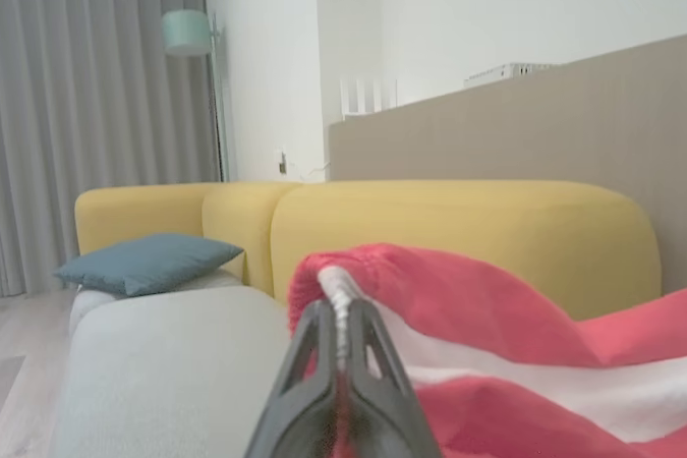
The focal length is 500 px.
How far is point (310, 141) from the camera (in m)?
2.02
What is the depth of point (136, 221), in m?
2.61
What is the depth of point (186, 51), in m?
3.02
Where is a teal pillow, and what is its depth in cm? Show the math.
Pixel: (151, 264)
Edges: (76, 283), (230, 245)
Size in pixels = √((230 - 76)² + (283 - 245)²) = 159 px
Physical size ≈ 52.3 cm
Depth = focal length · physical size / size in pixels = 500 · 52.3 / 159 = 164.5 cm
